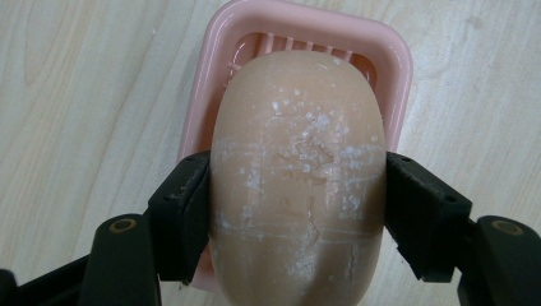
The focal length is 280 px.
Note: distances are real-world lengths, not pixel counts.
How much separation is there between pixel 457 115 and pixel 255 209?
124 millimetres

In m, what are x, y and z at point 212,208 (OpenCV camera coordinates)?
(-0.017, 0.016, 0.082)

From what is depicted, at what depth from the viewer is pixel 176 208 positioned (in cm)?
6.6

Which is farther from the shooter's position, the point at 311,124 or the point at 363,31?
the point at 363,31

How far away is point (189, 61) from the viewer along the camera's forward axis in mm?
141

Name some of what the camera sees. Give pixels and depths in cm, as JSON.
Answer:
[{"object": "peach-coloured oval soap bar", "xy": [297, 172], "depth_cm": 7.5}]

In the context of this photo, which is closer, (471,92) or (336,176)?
(336,176)

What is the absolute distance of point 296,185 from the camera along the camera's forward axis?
74mm

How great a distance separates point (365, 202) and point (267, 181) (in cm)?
2.9

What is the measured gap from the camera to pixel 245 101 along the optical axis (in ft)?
0.261

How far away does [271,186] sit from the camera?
2.95 inches

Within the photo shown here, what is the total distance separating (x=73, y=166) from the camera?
0.146 metres

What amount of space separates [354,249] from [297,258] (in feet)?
0.054

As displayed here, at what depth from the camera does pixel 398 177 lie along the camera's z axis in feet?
0.272

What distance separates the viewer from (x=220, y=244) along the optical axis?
81 mm

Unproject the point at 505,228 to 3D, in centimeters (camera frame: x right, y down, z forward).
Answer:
(5.5, 1.8, 6.4)

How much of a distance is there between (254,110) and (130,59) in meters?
0.100

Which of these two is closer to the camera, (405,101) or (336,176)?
(336,176)
